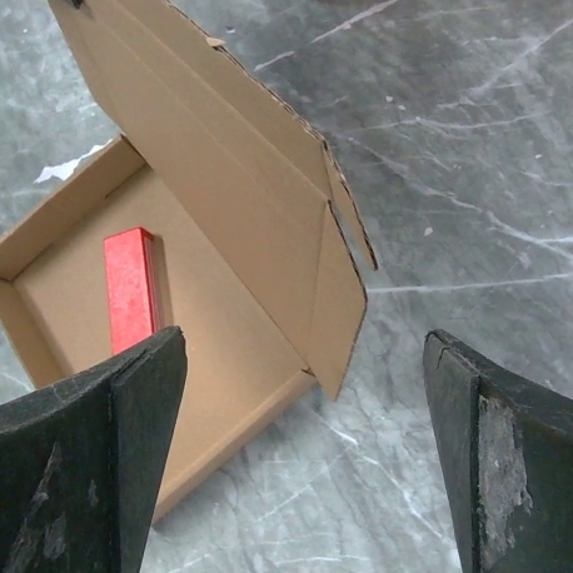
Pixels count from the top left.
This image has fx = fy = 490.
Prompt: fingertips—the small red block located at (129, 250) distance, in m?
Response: 0.202 m.

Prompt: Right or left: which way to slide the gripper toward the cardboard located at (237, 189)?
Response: Left.

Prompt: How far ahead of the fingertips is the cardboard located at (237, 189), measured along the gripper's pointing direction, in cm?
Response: 6.3 cm.

